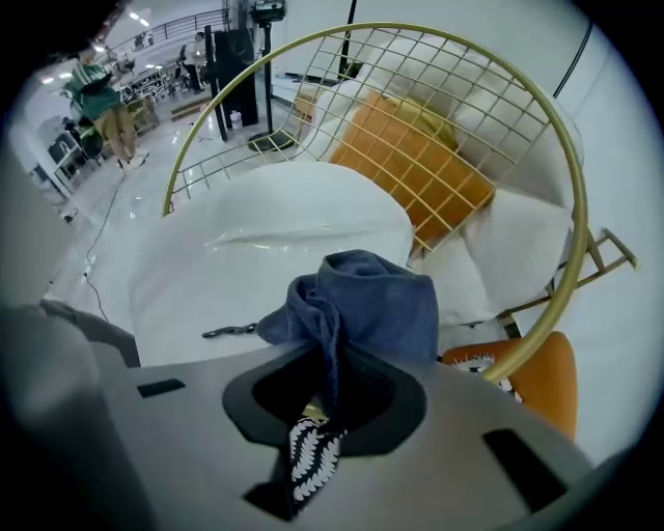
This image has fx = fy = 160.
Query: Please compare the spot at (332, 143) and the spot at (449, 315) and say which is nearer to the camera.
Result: the spot at (449, 315)
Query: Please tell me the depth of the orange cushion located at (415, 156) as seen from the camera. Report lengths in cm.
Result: 29.3 centimetres
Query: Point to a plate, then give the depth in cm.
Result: no plate in view
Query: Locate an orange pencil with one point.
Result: not visible
